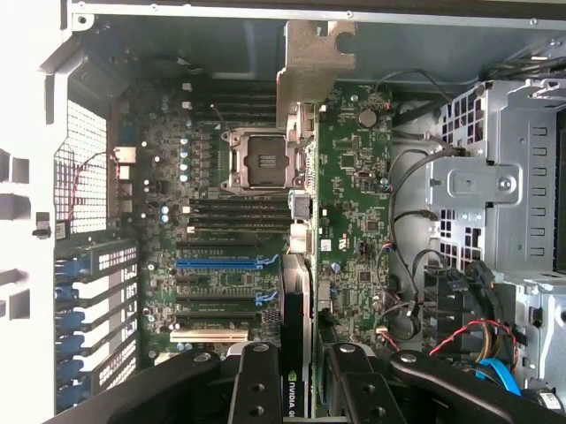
Q: depth from camera for the gpu @ (355, 203)
A: 399 millimeters
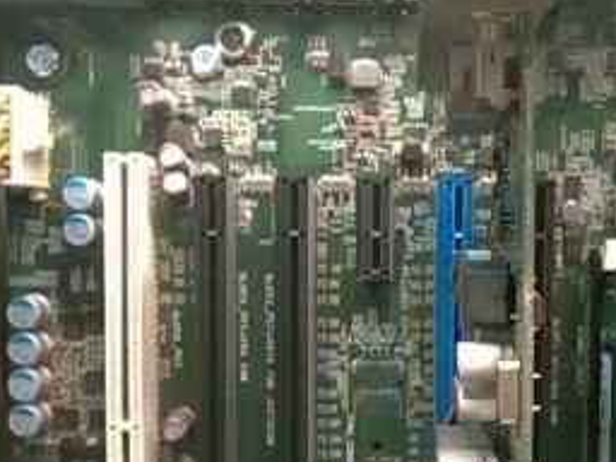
Q: depth from camera for the point at (335, 354)
A: 246 millimeters
